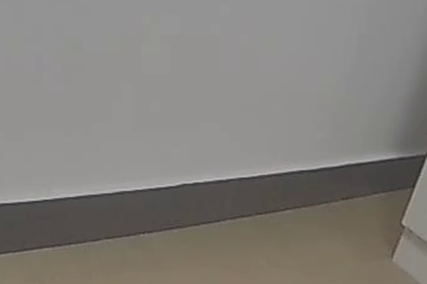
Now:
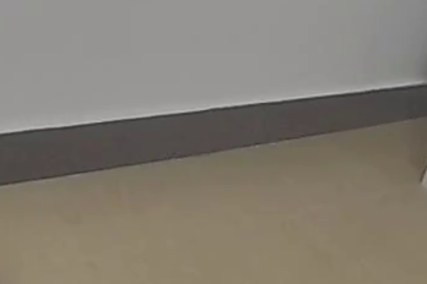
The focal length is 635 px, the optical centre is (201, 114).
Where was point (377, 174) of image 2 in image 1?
[346, 250]
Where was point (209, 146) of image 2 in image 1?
[177, 221]
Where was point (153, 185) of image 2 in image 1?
[120, 261]
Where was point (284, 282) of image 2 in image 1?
out of view
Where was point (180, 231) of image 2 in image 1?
out of view
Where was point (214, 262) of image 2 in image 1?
out of view
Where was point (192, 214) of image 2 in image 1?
out of view
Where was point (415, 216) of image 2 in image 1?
out of view
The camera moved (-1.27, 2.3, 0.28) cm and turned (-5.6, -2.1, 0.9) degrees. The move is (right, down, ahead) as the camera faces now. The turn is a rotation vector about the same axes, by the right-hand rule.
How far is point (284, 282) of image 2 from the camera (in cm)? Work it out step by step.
Match in image 1: out of view, so can't triangulate
Estimated depth ≈ 87.4 cm
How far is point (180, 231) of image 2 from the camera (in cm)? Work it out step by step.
Match in image 1: out of view, so can't triangulate
Estimated depth ≈ 93.5 cm
